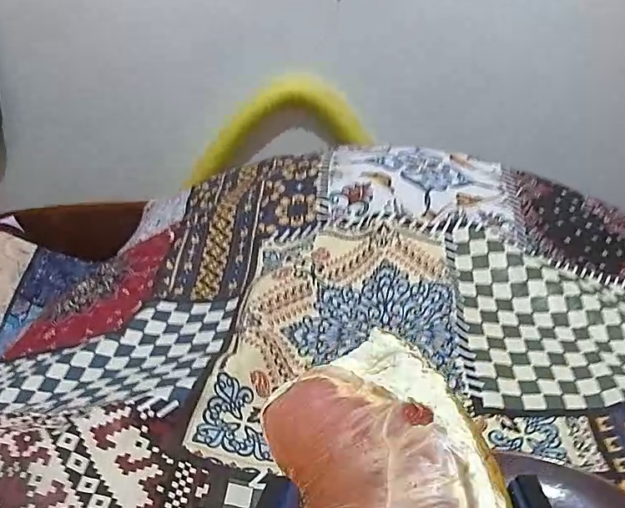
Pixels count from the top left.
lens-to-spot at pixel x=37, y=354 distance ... 0.37 metres.
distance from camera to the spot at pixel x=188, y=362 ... 0.33 metres.
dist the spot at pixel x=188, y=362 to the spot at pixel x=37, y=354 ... 0.15 metres.
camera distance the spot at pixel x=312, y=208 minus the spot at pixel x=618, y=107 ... -0.75 metres.
